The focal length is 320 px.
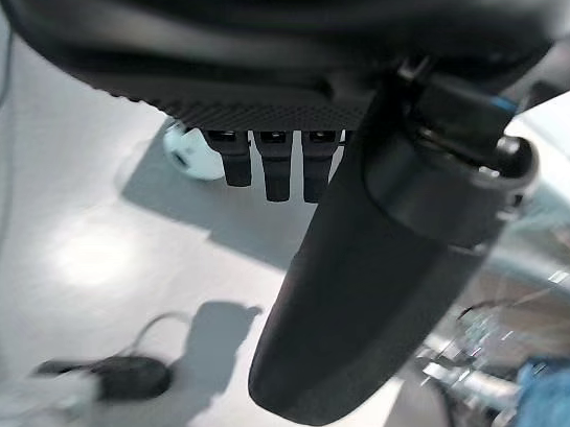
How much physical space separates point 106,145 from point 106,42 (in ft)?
2.16

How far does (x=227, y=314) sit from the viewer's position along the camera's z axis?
0.60m

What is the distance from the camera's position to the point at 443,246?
2.30 inches

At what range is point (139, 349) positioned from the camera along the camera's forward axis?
53.8cm

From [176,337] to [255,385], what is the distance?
1.723ft

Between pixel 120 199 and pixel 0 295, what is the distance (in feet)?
0.75

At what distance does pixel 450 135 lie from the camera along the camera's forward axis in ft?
0.18

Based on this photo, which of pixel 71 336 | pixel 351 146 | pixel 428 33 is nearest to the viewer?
pixel 428 33

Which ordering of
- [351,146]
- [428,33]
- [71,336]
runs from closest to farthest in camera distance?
[428,33] < [351,146] < [71,336]

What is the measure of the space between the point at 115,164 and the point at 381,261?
0.65 m

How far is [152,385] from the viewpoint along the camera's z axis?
19.83 inches

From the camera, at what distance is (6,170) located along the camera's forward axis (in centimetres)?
55.6

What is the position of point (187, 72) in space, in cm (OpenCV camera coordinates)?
(-1.6, -2.3, 5.5)

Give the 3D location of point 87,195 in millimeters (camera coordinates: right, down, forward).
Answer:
(-350, -30, 584)

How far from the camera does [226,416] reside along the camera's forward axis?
547mm

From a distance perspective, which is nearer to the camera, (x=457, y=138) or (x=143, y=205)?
(x=457, y=138)

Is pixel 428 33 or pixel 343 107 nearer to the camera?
pixel 428 33

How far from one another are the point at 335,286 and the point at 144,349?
57.5 centimetres

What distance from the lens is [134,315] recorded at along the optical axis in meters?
0.55

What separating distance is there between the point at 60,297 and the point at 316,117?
604 millimetres

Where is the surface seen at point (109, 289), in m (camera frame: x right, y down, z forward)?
(-0.299, 0.131, 0.550)

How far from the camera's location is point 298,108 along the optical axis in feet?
0.24

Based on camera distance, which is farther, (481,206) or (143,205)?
(143,205)
